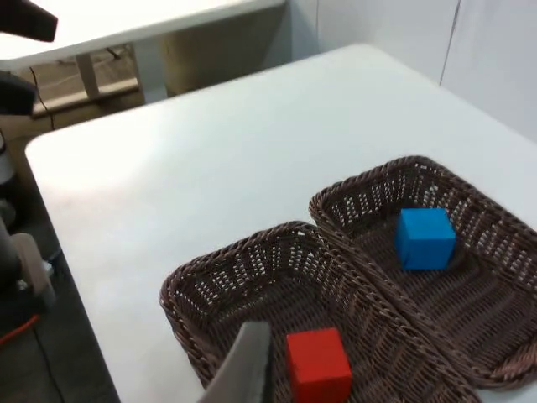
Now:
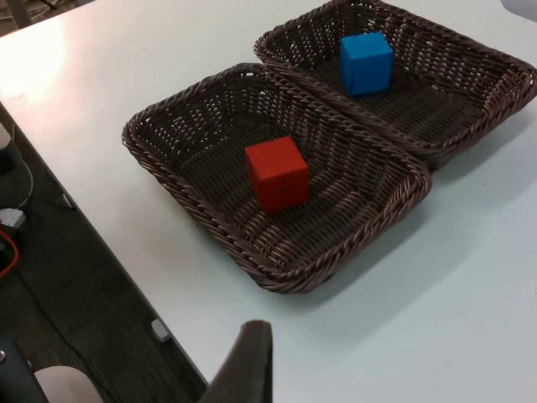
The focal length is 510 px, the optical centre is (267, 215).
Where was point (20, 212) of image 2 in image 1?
[49, 266]
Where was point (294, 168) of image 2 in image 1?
[337, 375]
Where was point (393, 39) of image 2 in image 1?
[456, 211]
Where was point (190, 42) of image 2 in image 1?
[245, 168]
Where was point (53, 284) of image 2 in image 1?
[67, 348]
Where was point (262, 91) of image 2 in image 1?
[311, 253]
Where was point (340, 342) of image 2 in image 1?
out of view
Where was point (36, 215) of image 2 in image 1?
[63, 270]
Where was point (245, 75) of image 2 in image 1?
[296, 233]
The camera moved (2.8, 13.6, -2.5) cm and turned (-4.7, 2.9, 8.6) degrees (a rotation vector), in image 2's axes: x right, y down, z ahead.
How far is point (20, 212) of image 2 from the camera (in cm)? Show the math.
Same point in image 1: (49, 266)
Lens distortion: small
Corrected for the turn = (49, 266) rotated by (4.7, -2.9, -8.6) degrees = (27, 259)
Disparity in y = 259 - 212 = 47 px
Pixels from centre = 259 - 215 = 44 px
Depth = (focal length × move down - pixels from centre × move ahead) / disparity = (510 × 13.6 - 44 × (-2.5)) / 47 = (6936 - (-110)) / 47 = 7046 / 47 = 149.9 cm
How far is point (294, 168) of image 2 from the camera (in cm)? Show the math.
Same point in image 1: (337, 375)
Lens distortion: small
Corrected for the turn = (337, 375) rotated by (4.7, -2.9, -8.6) degrees = (329, 319)
Disparity in y = 319 - 168 = 151 px
Pixels from centre = 319 - 215 = 104 px
Depth = (focal length × move down - pixels from centre × move ahead) / disparity = (510 × 13.6 - 104 × (-2.5)) / 151 = (6936 - (-260)) / 151 = 7196 / 151 = 47.7 cm
